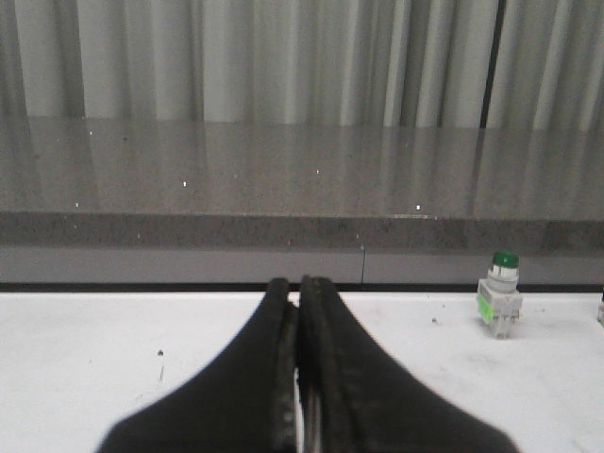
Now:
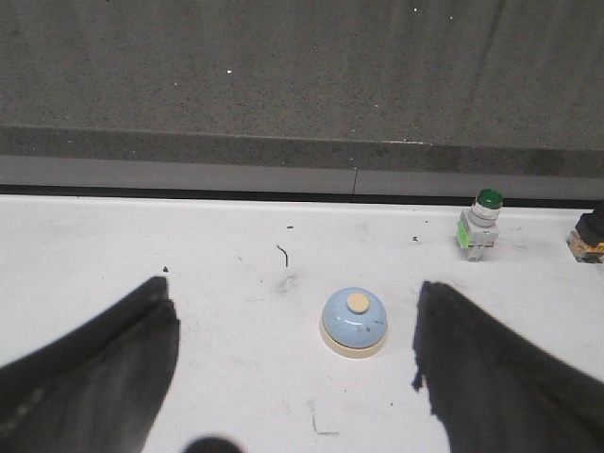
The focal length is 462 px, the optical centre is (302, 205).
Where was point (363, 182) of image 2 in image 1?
[372, 267]
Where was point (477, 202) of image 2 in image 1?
[492, 264]
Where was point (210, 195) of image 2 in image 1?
[213, 287]
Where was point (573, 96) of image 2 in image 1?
[564, 188]
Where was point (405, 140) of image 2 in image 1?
[409, 214]
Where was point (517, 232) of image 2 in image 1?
[542, 312]
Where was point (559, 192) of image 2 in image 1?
[575, 275]
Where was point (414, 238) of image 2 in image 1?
[433, 320]
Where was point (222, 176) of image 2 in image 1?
[226, 263]
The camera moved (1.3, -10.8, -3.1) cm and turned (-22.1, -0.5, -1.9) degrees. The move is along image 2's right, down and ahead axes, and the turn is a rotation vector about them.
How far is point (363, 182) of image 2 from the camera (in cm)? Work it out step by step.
Match in image 1: (372, 267)
Lens distortion: small
With the camera's turn undone = (372, 267) rotated by (22.1, 0.5, 1.9) degrees = (379, 88)
Shift in y = 88 − 182 = -94 px
Pixels from centre = 88 − 205 = -117 px
Depth = (focal length × move down − pixels from centre × move ahead) / shift = (462 × (-10.8) − (-117) × (-3.1)) / (-94) = (-4989.6 − 362.7) / (-94) = -5352.3 / (-94) = 56.9 cm
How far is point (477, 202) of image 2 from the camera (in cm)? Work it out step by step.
Match in image 1: (492, 264)
Lens distortion: small
With the camera's turn undone = (492, 264) rotated by (22.1, 0.5, 1.9) degrees = (502, 89)
Shift in y = 89 − 202 = -113 px
Pixels from centre = 89 − 205 = -116 px
Depth = (focal length × move down − pixels from centre × move ahead) / shift = (462 × (-10.8) − (-116) × (-3.1)) / (-113) = (-4989.6 − 359.6) / (-113) = -5349.2 / (-113) = 47.3 cm
